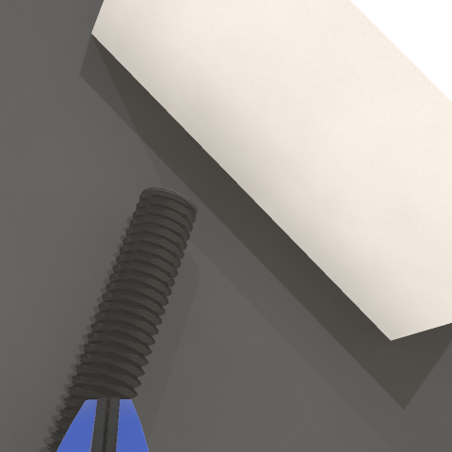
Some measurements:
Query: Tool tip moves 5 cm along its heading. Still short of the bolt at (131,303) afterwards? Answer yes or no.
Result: No.
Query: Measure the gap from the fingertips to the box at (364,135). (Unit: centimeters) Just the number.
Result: 10.4
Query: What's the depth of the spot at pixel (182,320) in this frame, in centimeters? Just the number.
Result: 23.0
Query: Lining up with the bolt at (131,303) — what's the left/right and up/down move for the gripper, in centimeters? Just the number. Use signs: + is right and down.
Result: 0.6, -2.0
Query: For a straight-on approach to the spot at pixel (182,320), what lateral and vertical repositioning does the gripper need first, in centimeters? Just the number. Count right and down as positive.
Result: 2.2, -0.4
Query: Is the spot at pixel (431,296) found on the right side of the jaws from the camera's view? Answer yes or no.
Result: Yes.
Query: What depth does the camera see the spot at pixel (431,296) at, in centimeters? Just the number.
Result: 21.9
